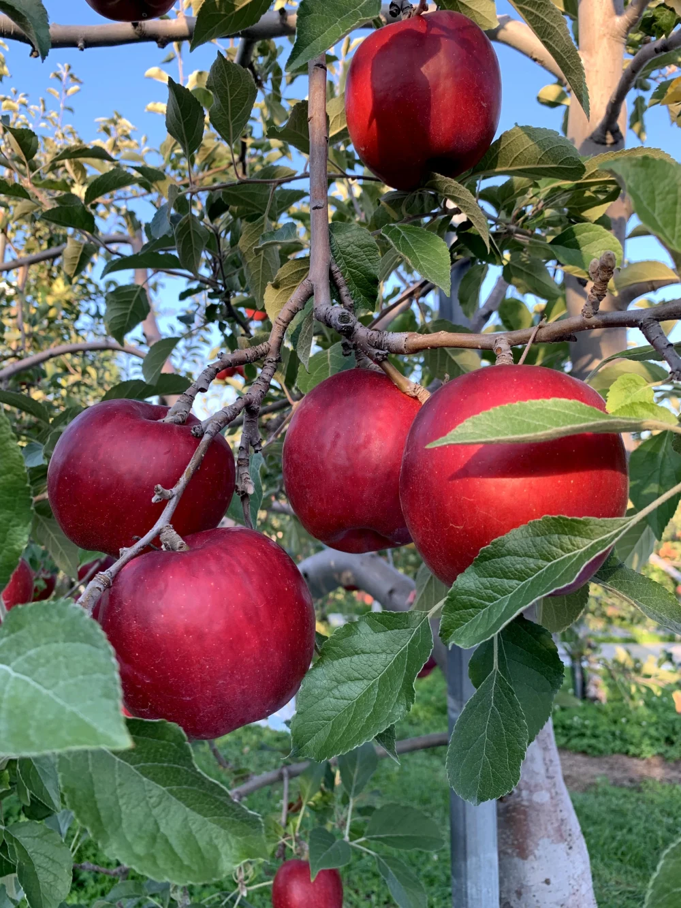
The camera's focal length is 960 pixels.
The apple stem @ (x=599, y=283) is roughly 0.008 m across.
The width across the apple @ (x=503, y=471) works out to 0.088 m.
Tip to tip, the apple stem @ (x=599, y=283) measures about 0.026 m.
A gripper closing on the apple leaf @ (x=159, y=808) needs an opening of about 0.044 m.
The distance from the apple @ (x=503, y=471) to the apple leaf @ (x=159, y=808) is 0.171 m.
Taking depth into account, the green leaf @ (x=541, y=423) and the apple stem @ (x=599, y=283) are 0.075 m apart.
